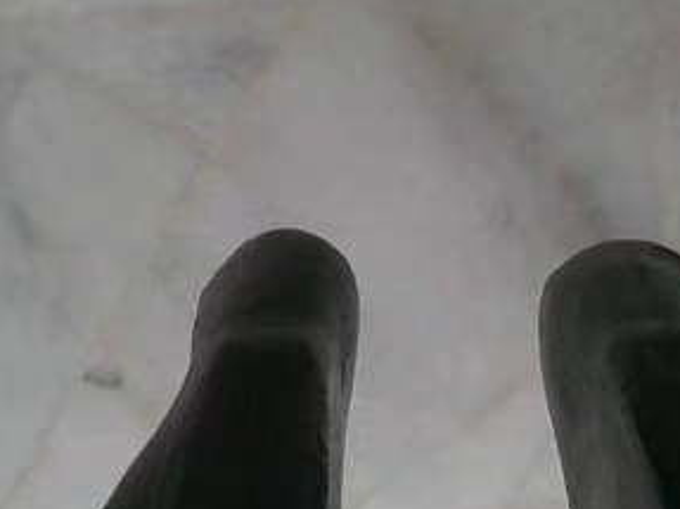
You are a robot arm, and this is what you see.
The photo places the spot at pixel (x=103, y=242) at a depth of 66.6 cm.
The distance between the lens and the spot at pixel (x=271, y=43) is 63.5 cm.
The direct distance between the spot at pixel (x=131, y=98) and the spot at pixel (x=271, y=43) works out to 10.5 cm.
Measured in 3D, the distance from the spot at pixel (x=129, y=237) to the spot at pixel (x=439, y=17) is 25.4 cm.
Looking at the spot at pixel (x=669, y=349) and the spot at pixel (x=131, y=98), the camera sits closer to the spot at pixel (x=669, y=349).
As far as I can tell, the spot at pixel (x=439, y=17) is 60.8 cm from the camera.
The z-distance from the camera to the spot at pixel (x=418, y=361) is 61.6 cm.
